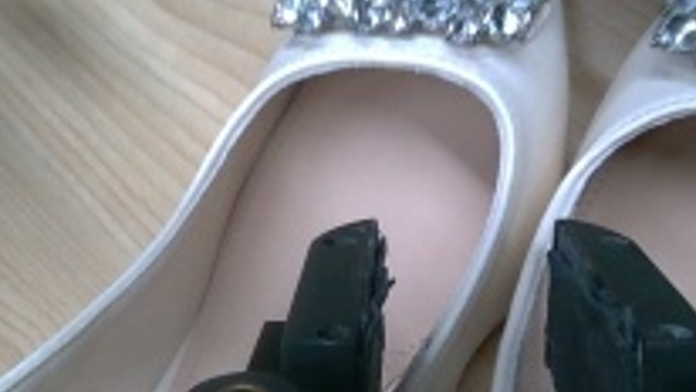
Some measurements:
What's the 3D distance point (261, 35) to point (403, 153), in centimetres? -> Estimated: 6.8cm.
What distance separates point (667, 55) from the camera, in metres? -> I'd say 0.118m.
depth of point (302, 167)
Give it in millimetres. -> 164mm or so.
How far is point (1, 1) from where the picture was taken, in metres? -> It's 0.253m away.
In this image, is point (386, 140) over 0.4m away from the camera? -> No
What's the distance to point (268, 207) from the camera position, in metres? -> The depth is 0.165m.
